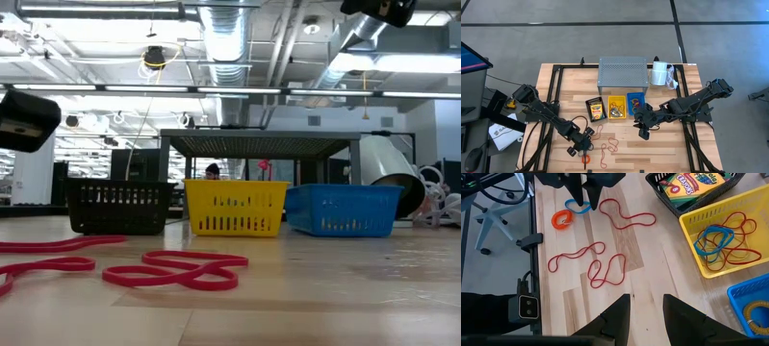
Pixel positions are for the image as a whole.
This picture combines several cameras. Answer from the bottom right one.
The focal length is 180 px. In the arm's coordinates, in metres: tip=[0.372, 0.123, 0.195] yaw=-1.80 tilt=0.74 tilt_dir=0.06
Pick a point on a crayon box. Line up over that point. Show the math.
Crayon box: pixel (694, 183)
Spot straight below the gripper: (667, 321)
Error right in the picture ≈ 0.068 m
Error up in the picture ≈ 0.243 m
Picture right, in the arm's axes = (cos(yaw), sin(yaw)) = (cos(-1.80), sin(-1.80)) = (-0.227, -0.974)
Picture up, in the arm's axes = (-sin(yaw), cos(yaw)) = (0.974, -0.227)
Move = error right × picture right + error up × picture up = 0.068 × (-0.227, -0.974) + 0.243 × (0.974, -0.227) = (0.221, -0.121) m
Target = tip + move = (0.372, 0.123) + (0.221, -0.121) = (0.593, 0.002) m
Length of the move = √(0.221² + (-0.121)²) = 0.252 m
Lined up before the move (within 0.02 m)? 0.252 ≥ 0.02, so no
